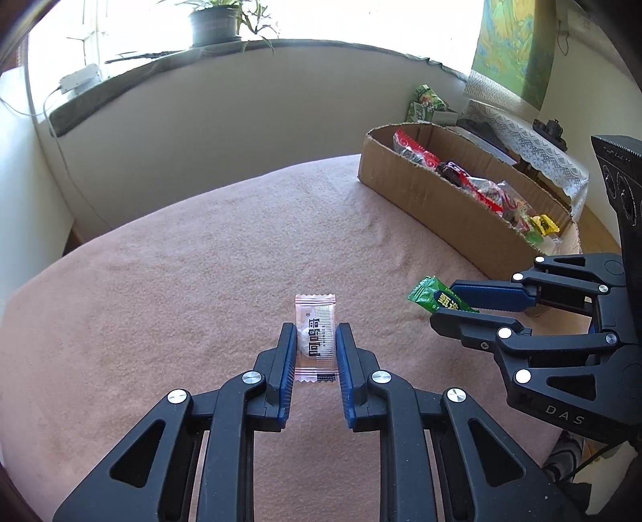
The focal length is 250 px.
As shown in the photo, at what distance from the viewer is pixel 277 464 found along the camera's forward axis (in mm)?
105

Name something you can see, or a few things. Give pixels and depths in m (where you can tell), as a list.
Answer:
- green packet [425,99]: 0.676 m
- pink-white wrapped candy [314,317]: 0.125 m
- box [421,201]: 0.215 m
- green candy [427,292]: 0.140 m
- potted plant [212,24]
- pink cloth [201,280]: 0.183 m

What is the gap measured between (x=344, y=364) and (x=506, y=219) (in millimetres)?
197

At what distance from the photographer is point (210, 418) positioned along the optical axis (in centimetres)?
6.3

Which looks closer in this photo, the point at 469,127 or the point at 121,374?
the point at 121,374

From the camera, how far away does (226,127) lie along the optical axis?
0.533m

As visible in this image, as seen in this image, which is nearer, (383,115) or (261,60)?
(261,60)

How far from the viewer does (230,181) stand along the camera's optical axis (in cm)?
65.7

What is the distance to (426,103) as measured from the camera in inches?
26.18

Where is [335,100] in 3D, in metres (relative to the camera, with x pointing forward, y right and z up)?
(0.620, 0.057, 0.499)

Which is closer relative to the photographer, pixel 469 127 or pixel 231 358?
pixel 231 358

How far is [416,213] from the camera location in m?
0.231

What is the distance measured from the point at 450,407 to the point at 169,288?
0.201 metres

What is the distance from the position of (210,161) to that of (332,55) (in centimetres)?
45.7

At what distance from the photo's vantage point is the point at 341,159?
0.312 metres

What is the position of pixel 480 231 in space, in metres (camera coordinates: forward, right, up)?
(0.174, 0.139, 0.030)

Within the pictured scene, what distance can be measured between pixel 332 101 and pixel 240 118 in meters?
0.280

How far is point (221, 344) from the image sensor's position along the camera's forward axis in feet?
0.499
